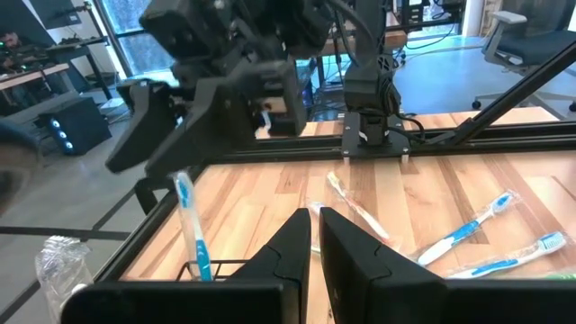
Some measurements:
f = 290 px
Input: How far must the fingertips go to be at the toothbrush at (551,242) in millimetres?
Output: 375
